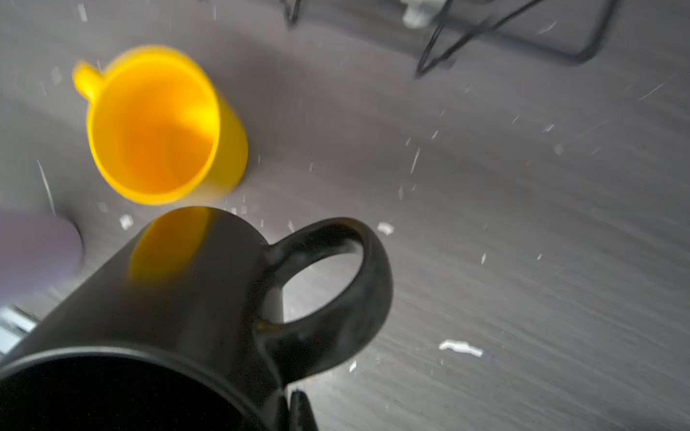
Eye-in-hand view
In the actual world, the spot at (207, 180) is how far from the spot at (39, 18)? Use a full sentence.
The segment joining the spot at (207, 180) and the spot at (39, 18) has a length of 256 mm.
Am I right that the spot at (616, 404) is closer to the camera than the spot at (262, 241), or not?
no
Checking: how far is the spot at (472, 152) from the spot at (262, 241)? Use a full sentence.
The real-world distance between the spot at (472, 152) and the spot at (262, 241) is approximately 224 mm.
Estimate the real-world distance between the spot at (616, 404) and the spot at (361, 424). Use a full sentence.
Measured in 3D, the distance from the spot at (616, 404) to the spot at (361, 424) is 204 mm.
